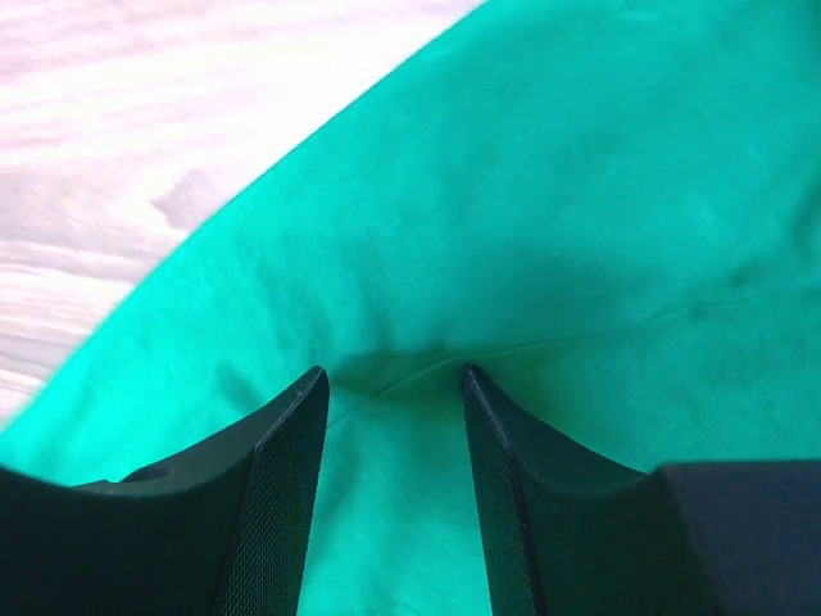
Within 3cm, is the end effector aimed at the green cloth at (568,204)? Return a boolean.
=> False
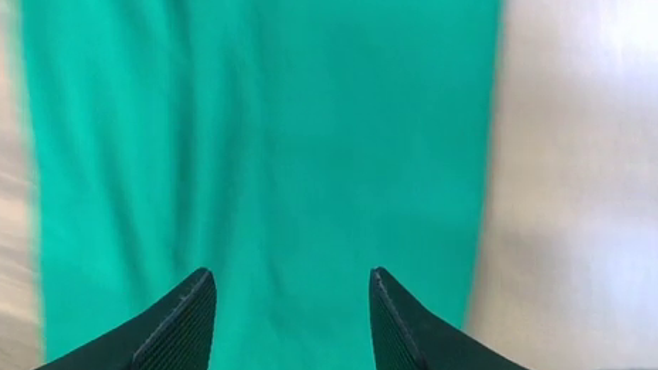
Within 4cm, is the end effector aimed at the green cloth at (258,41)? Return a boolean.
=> True
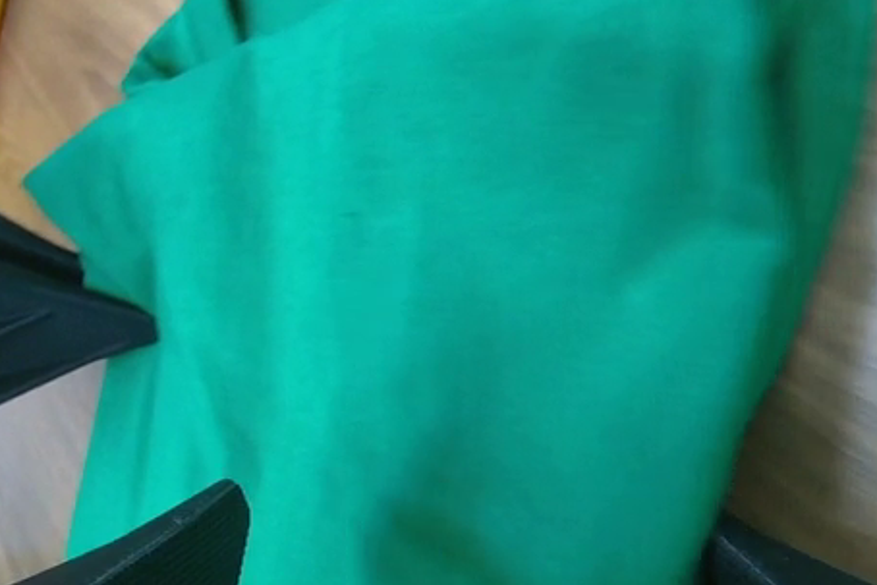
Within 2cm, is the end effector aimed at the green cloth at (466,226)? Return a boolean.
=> False
